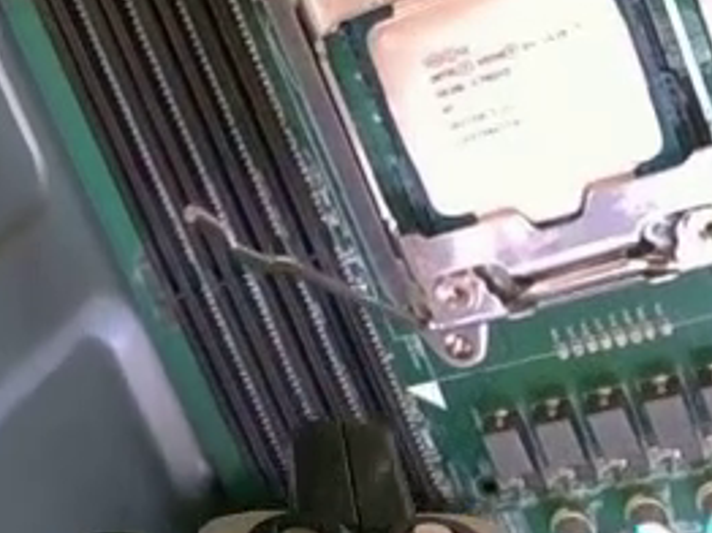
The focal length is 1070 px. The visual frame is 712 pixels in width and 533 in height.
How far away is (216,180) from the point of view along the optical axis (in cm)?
21.1

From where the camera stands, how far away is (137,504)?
222mm

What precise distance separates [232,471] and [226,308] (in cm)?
4.1

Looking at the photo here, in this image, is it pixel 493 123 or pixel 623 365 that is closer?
pixel 493 123

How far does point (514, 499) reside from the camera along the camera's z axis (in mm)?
228

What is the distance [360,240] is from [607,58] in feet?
0.197

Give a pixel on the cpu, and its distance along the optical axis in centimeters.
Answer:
(520, 88), 18.5 centimeters

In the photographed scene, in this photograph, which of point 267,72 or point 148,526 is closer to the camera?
point 267,72

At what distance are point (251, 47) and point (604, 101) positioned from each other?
0.065 meters

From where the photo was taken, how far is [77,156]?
0.216 meters

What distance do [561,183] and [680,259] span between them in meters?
0.025

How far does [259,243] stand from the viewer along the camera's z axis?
0.703ft

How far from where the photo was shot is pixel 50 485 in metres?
0.195

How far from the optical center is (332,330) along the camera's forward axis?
0.720 ft

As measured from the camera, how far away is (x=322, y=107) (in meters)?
0.199

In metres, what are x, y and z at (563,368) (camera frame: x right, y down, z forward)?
(0.039, 0.019, 0.213)

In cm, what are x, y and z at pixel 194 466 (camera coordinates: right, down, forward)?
(-3.6, 4.4, 24.1)
